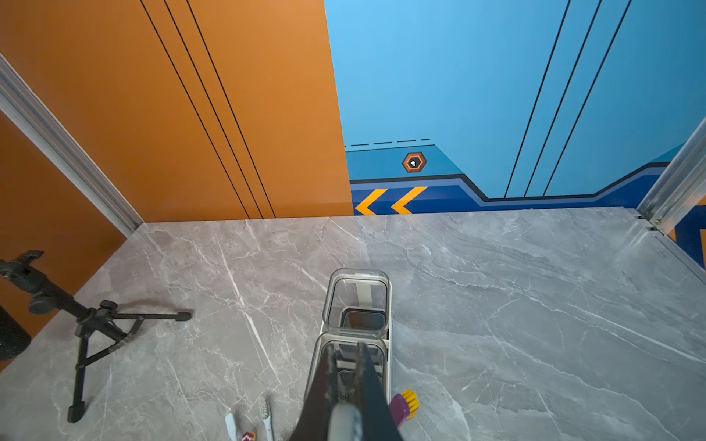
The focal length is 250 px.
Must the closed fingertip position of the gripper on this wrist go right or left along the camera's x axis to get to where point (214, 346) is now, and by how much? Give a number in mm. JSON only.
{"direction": "left", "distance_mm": 209}

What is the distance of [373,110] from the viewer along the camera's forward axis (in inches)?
17.15

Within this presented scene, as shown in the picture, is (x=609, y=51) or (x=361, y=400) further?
(x=609, y=51)

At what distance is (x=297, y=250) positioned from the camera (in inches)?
20.42

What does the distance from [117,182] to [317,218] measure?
0.506 meters

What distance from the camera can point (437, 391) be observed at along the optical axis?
1.026 ft

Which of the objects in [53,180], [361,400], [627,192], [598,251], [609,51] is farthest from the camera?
[53,180]

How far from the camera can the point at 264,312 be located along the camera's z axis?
1.401ft

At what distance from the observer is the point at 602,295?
36.7cm

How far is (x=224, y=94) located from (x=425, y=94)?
0.353 meters

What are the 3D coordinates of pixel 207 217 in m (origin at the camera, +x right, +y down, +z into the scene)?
(-0.362, 0.005, 0.650)

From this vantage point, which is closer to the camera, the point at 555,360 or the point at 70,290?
the point at 555,360

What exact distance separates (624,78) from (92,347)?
94.5 cm

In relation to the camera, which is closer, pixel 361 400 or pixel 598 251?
pixel 361 400

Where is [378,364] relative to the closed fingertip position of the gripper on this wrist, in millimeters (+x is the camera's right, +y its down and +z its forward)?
(35, 96, 166)

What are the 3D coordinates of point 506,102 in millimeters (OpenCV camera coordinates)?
(266, -172, 407)

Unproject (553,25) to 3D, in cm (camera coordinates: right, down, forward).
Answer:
(28.7, -24.3, 34.0)

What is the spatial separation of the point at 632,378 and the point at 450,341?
20.1 cm

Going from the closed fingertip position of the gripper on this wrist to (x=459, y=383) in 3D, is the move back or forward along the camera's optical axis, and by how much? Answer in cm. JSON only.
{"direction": "forward", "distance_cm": 22.0}

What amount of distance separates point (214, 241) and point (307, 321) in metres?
0.312

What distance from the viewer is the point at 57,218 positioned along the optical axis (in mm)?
538

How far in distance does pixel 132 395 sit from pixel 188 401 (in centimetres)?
9.2

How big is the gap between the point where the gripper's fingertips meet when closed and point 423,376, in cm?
29.3

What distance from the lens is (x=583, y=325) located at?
0.342 m

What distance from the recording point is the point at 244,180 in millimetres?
563

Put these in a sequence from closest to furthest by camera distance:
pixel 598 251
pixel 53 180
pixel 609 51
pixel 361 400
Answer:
pixel 361 400 < pixel 609 51 < pixel 598 251 < pixel 53 180

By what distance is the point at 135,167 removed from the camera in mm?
573
